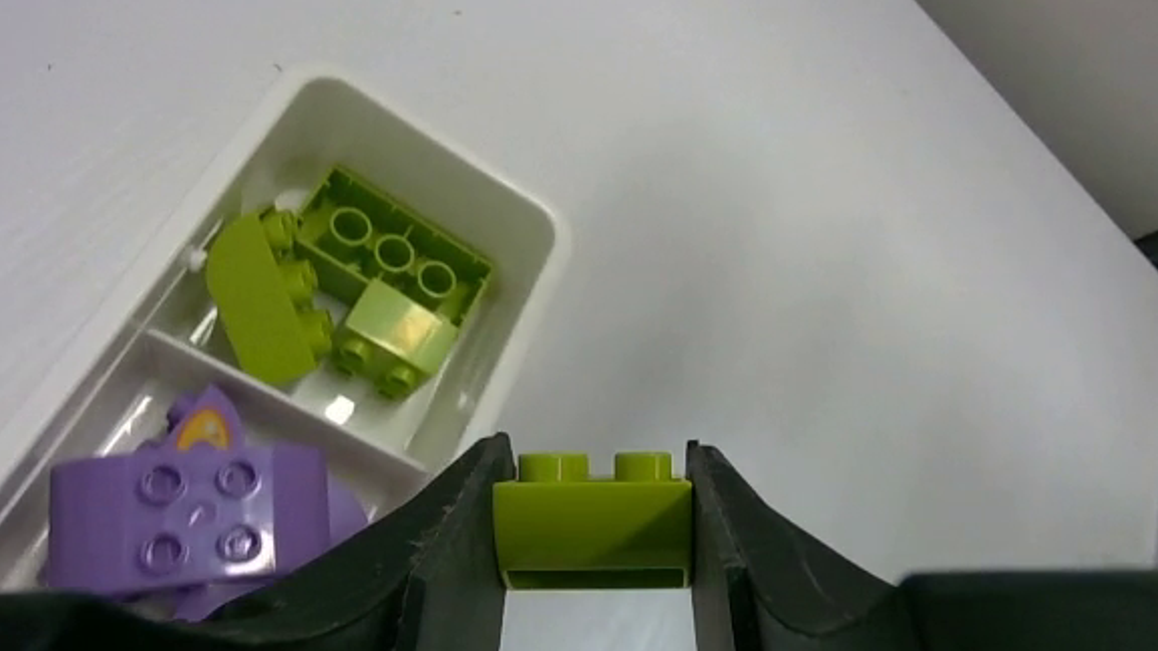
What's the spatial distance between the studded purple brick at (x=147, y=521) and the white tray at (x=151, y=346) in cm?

Approx. 5.2 centimeters

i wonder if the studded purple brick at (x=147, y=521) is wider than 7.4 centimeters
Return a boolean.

False

